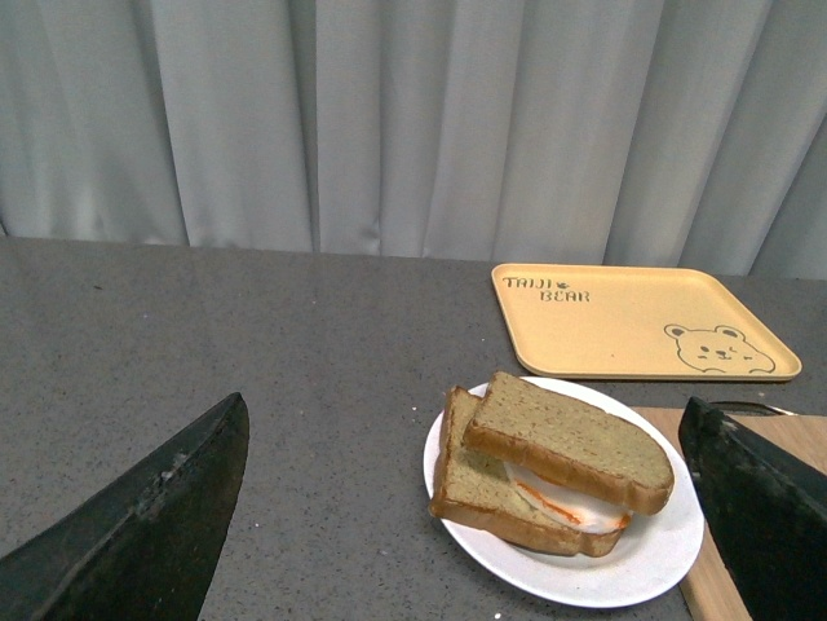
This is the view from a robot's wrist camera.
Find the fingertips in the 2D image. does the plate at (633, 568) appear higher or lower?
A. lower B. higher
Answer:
A
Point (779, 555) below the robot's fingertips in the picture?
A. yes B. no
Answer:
A
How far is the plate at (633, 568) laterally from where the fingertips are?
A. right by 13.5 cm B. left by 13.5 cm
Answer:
A
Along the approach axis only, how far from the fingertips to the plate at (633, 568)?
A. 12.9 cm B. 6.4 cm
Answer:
A
